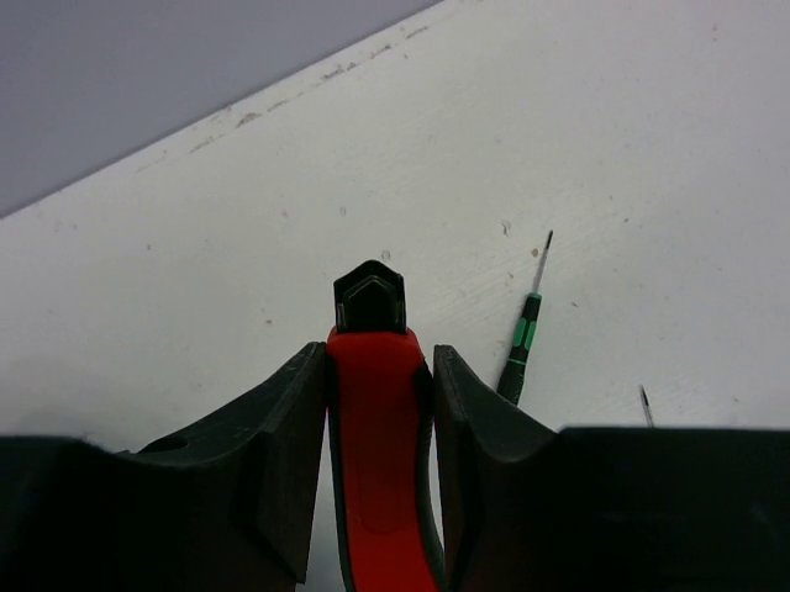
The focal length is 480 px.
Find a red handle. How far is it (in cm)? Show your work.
Location: (377, 416)
Edge pixels: (333, 464), (418, 459)
Apparent span = sqrt((418 - 333)^2 + (464 - 459)^2) = 85 px
Real span ≈ 2.5 cm
Distance from the camera = focal length * real span / apparent span = 480 * 2.5 / 85 = 14.1 cm
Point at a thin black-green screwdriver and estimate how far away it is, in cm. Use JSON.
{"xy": [511, 379], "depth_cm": 32.5}
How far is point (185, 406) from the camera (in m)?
0.341
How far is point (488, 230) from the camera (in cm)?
34.3
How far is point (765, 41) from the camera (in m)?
0.345
